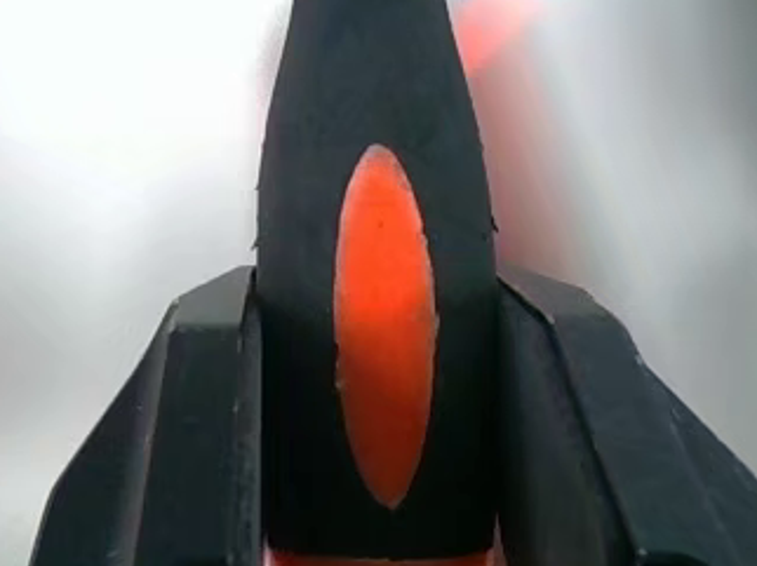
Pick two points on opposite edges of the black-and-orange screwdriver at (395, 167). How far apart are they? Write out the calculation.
Real size ≈ 2.0 cm
Endpoints: (262, 167), (483, 167)
Size in the image = 483 − 262 = 221 px
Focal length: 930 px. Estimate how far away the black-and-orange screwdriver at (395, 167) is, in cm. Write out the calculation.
Depth = focal length × real size / size in the image = 930 × 2.0 / 221 = 8.4 cm
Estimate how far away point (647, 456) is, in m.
0.063
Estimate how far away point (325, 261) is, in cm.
8.1
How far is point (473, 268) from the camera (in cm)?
8.1
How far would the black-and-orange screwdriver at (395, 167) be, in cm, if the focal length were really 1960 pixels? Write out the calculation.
Depth = focal length × real size / size in the image = 1960 × 2.0 / 221 = 17.7 cm
